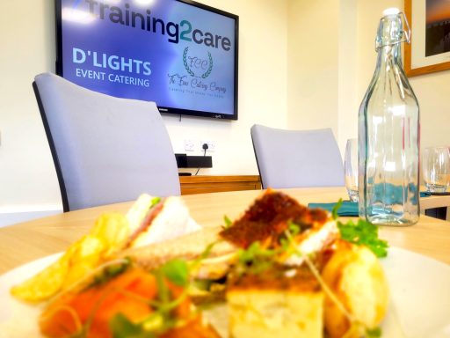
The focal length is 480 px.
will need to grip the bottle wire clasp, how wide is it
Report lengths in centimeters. 3.6 centimetres
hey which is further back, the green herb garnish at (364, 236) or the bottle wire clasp the bottle wire clasp
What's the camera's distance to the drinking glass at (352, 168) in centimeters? 72.7 centimetres
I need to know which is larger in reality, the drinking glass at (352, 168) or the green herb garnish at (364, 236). the drinking glass
